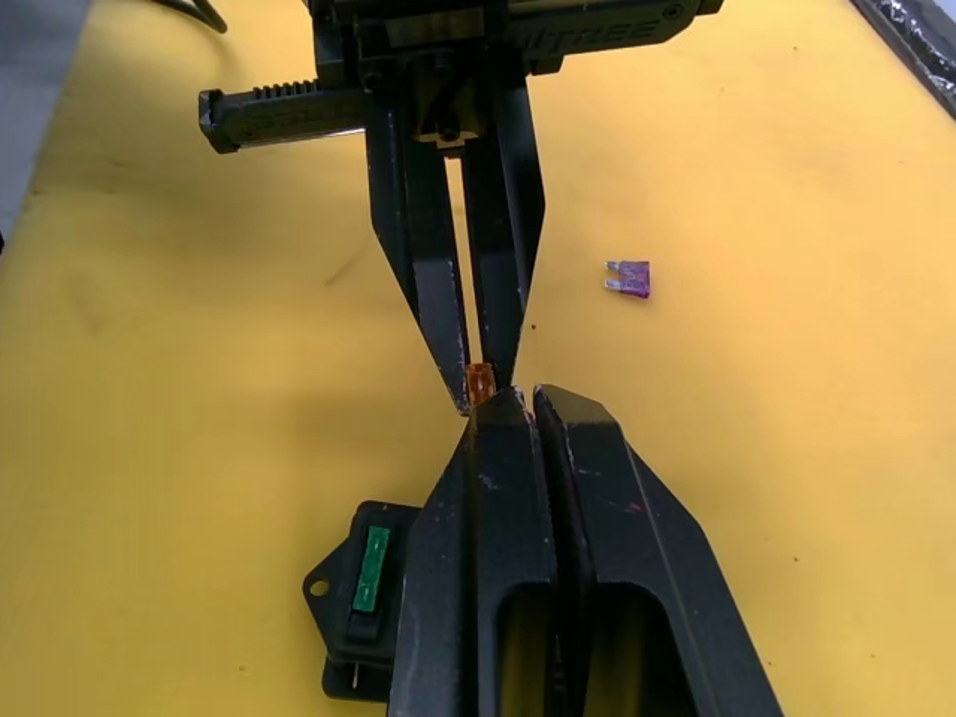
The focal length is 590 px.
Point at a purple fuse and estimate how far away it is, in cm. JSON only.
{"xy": [631, 277], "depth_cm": 24.3}
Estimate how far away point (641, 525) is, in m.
0.065
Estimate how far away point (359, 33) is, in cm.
11.1
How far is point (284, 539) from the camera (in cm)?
16.3
